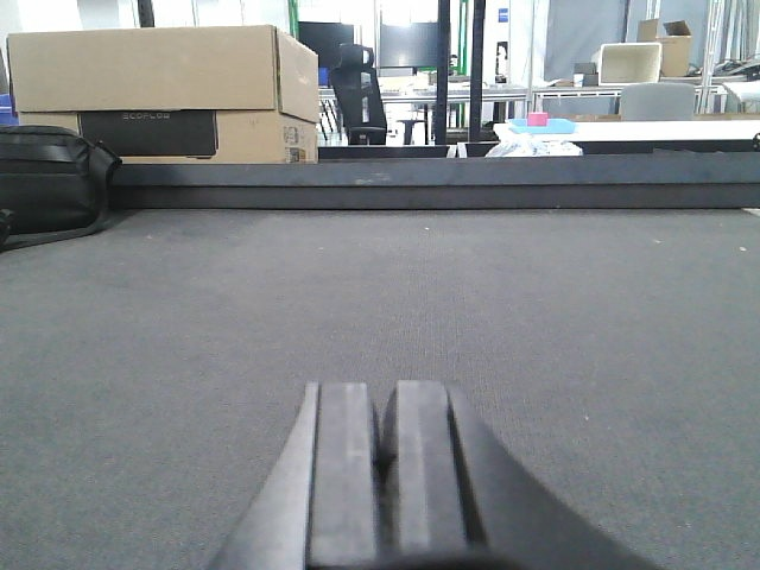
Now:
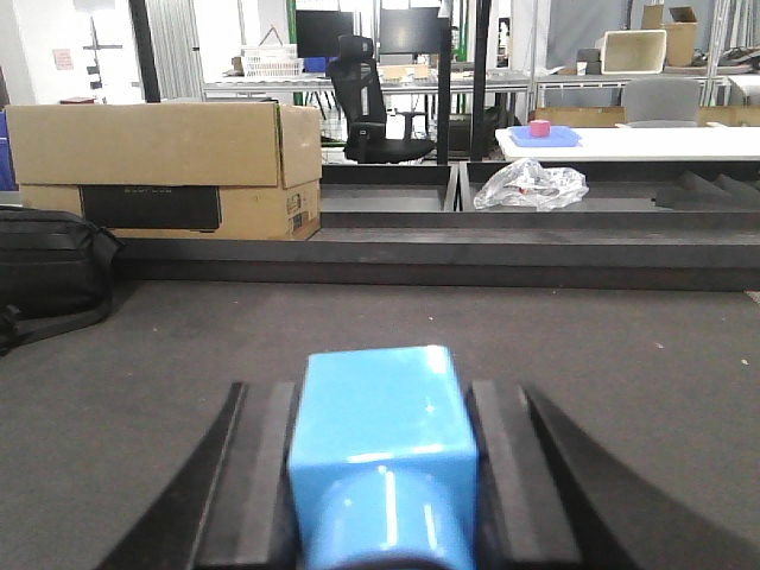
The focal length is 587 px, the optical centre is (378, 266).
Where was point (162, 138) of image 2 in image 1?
[161, 61]
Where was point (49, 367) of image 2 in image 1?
[40, 261]
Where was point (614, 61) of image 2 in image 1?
[610, 72]
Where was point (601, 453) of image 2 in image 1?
on the gripper
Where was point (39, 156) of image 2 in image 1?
[40, 82]
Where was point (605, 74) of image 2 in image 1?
[601, 85]
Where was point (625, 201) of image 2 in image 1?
hidden
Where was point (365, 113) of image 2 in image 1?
[365, 120]
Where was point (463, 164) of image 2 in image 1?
[462, 144]
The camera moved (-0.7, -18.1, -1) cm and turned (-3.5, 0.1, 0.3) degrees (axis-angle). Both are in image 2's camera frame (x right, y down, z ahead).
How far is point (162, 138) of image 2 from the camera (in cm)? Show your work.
In image 1: (161, 61)
Lens distortion: small
With the camera's turn undone = (161, 61) rotated by (3.5, -0.1, -0.3) degrees = (153, 21)
Parallax in y = 21 − 138 = -117 px
Pixels from centre = 21 − 266 = -245 px
Depth = (focal length × move down − pixels from centre × move ahead) ÷ parallax = (587 × (-18.1) − (-245) × (-1)) ÷ (-117) = (-10624.7 − 245) ÷ (-117) = -10869.7 ÷ (-117) = 92.9 cm
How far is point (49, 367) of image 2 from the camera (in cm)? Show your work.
In image 1: (40, 261)
Lens distortion: small
With the camera's turn undone = (40, 261) rotated by (3.5, -0.1, -0.3) degrees = (38, 227)
Parallax in y = 227 − 367 = -140 px
Pixels from centre = 227 − 266 = -39 px
Depth = (focal length × move down − pixels from centre × move ahead) ÷ parallax = (587 × (-18.1) − (-39) × (-1)) ÷ (-140) = (-10624.7 − 39) ÷ (-140) = -10663.7 ÷ (-140) = 76.2 cm
